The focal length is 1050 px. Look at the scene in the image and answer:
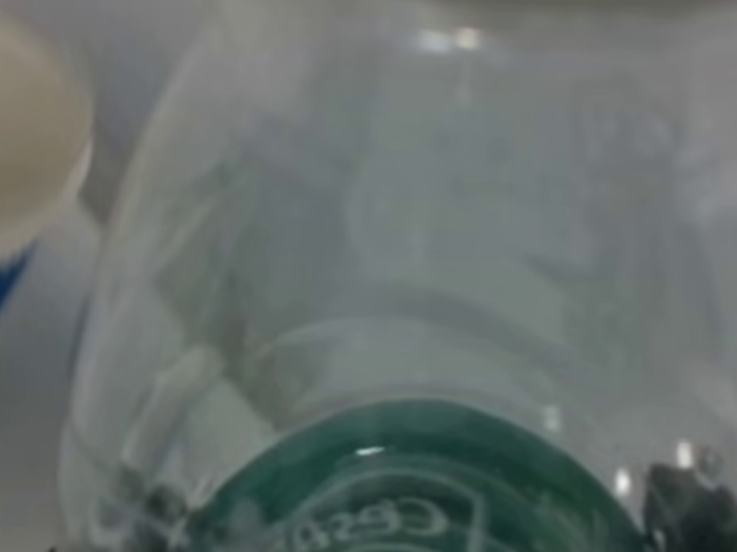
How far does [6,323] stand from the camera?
0.354m

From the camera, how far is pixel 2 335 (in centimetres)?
35.1

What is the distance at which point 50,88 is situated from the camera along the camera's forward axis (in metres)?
0.305

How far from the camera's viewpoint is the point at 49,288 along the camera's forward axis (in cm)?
36.9

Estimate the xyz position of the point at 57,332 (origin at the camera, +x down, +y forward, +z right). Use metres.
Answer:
(0.019, 0.362, -0.106)

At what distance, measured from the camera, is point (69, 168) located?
0.962 feet

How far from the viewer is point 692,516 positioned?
0.105 m

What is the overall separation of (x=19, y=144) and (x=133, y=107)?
11.8 centimetres

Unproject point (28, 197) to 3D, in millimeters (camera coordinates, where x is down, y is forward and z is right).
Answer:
(-21, 282, -90)

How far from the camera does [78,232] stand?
0.386 meters

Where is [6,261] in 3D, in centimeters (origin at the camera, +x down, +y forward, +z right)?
(-0.4, 29.0, -9.8)

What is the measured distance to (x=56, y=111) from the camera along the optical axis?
11.87 inches

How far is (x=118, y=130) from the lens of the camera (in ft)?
1.341
